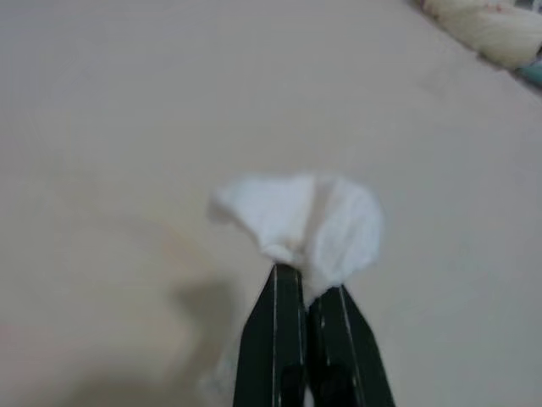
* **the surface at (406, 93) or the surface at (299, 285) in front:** the surface at (299, 285)
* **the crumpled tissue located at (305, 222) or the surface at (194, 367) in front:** the crumpled tissue located at (305, 222)
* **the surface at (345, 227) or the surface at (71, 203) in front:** the surface at (345, 227)
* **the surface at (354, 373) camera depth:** 66mm
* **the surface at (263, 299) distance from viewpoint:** 79mm
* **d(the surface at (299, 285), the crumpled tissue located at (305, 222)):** 21mm
